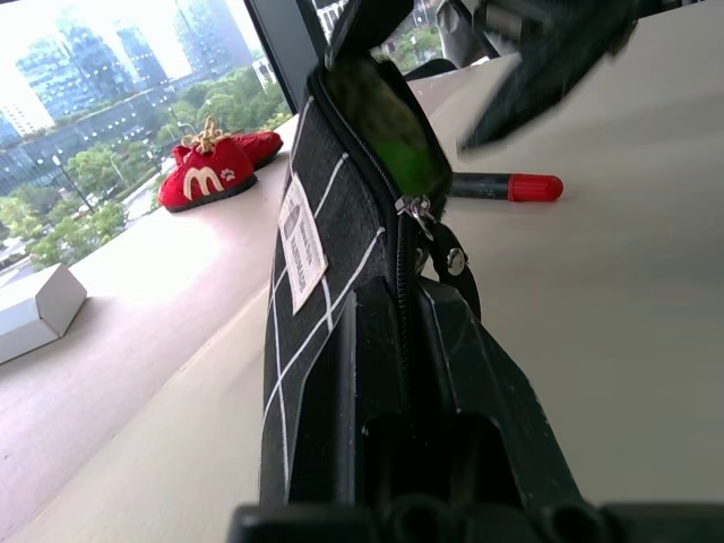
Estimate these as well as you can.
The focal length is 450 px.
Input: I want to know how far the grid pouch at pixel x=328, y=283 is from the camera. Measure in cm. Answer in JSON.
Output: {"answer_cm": 13.9}
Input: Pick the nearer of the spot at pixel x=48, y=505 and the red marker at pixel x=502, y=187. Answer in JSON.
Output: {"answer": "spot at pixel x=48, y=505"}
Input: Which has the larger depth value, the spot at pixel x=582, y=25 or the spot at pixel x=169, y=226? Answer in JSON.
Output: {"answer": "spot at pixel x=169, y=226"}
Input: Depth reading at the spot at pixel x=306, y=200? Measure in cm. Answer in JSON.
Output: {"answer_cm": 17.2}
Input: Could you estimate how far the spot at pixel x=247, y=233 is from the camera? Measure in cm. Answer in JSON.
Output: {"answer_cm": 39.4}
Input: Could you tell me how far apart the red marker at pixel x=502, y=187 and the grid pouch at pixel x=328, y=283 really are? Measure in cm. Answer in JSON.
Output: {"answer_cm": 19.0}
